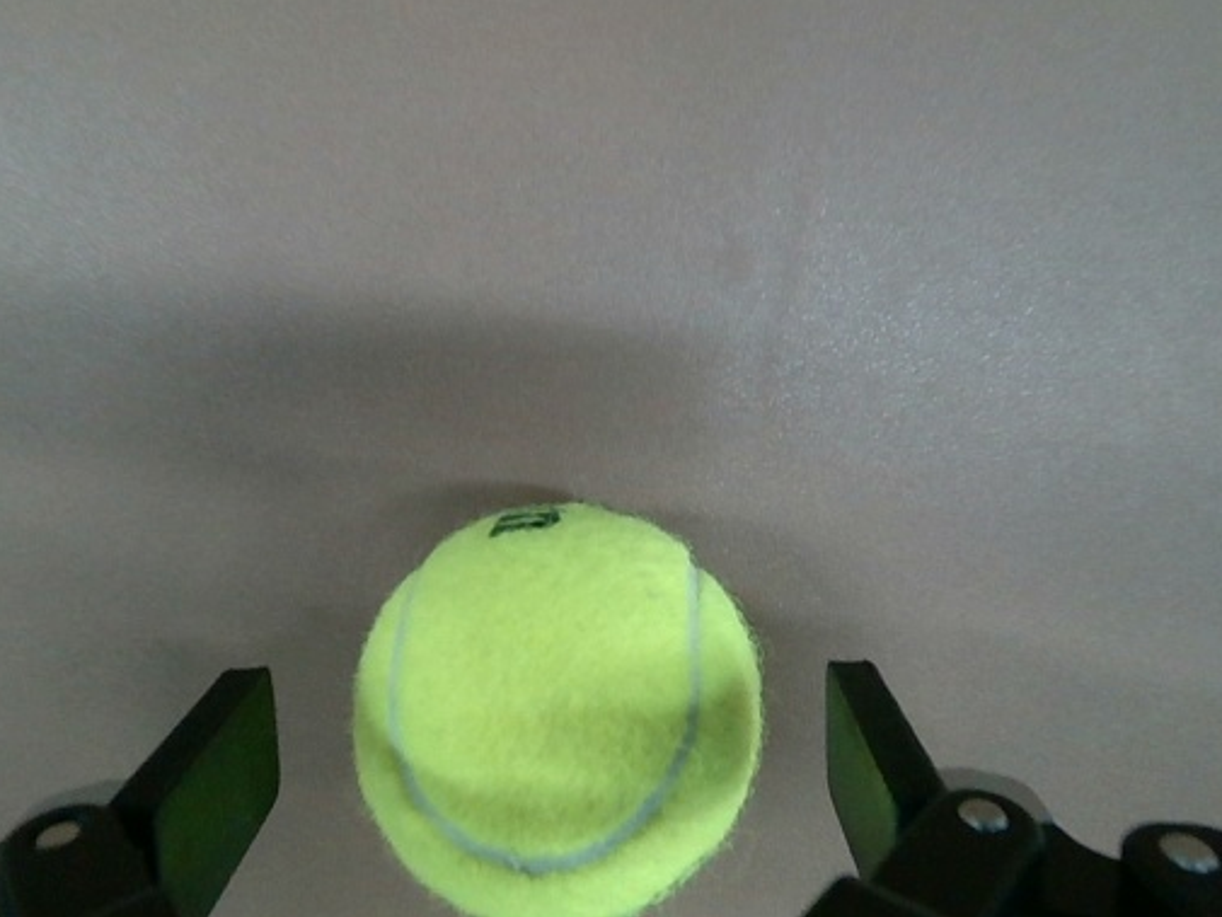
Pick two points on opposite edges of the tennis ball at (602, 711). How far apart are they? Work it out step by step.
True size ≈ 6.3 cm
Opposite edges: (354, 711), (758, 711)
Size in the image = 758 - 354 = 404 px
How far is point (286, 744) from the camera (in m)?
0.189
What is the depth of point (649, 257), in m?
0.190
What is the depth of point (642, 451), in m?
0.189
